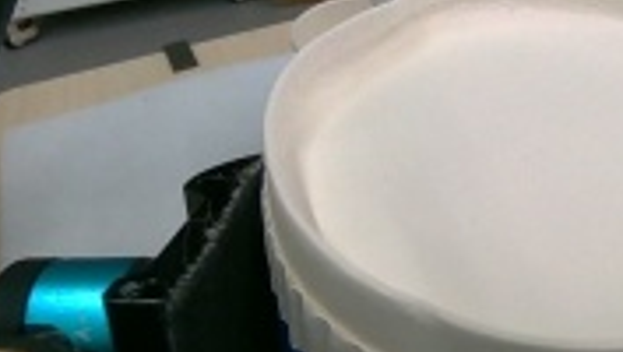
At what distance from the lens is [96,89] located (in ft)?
2.06

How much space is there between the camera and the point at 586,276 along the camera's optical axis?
0.07 m

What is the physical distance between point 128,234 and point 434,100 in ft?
1.36

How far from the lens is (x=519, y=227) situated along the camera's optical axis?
73 mm

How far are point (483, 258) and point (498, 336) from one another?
0.01 metres

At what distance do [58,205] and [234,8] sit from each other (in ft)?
5.42

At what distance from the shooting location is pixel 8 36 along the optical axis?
2.06 m

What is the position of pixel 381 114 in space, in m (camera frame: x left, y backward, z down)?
(-0.008, -0.085, -0.007)

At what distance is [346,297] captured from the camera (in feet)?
0.22

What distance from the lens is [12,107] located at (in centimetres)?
62.0

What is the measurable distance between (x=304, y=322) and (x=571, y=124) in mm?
36

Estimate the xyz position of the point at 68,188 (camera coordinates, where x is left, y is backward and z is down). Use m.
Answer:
(0.149, -0.525, 0.010)

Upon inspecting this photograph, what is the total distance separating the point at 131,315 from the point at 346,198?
0.076 feet

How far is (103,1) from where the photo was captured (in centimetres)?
208.2

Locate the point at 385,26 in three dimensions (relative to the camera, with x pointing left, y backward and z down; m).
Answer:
(-0.009, -0.095, -0.018)

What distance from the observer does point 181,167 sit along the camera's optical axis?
1.718ft

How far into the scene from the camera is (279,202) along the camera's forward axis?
0.247 ft
